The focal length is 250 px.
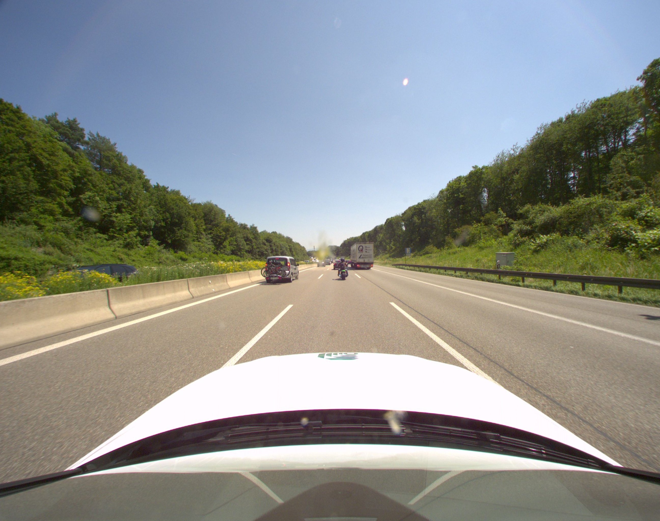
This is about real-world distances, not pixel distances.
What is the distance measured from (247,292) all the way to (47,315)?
22.5 feet

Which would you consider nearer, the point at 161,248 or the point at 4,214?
the point at 4,214

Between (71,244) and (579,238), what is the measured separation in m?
48.8

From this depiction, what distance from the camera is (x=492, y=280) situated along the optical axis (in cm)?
1563

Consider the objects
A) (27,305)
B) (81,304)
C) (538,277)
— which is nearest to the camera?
(27,305)

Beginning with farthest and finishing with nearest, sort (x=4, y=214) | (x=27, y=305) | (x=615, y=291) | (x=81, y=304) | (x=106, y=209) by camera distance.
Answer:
(x=106, y=209) > (x=4, y=214) > (x=615, y=291) > (x=81, y=304) > (x=27, y=305)

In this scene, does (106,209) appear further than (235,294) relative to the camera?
Yes

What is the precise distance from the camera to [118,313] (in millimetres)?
6734

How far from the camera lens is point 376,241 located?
3593 centimetres

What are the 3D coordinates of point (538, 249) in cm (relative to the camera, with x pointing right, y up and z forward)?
(1468, 71, 1778)

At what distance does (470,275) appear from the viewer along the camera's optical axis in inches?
723

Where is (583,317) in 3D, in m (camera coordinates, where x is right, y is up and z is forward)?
(6.16, -1.42, 6.11)

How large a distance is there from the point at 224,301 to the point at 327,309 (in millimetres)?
4402

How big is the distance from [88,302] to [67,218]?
40808 millimetres

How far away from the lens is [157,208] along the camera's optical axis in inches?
2038

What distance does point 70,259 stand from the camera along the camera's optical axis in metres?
27.6

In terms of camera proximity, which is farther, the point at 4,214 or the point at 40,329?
the point at 4,214

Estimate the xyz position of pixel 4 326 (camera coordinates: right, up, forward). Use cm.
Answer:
(-607, -122, 454)

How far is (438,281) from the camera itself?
16.0m

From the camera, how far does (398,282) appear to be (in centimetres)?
1571

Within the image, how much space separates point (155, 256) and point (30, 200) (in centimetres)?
1753

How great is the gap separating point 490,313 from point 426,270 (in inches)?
854

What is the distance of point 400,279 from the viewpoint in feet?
60.0
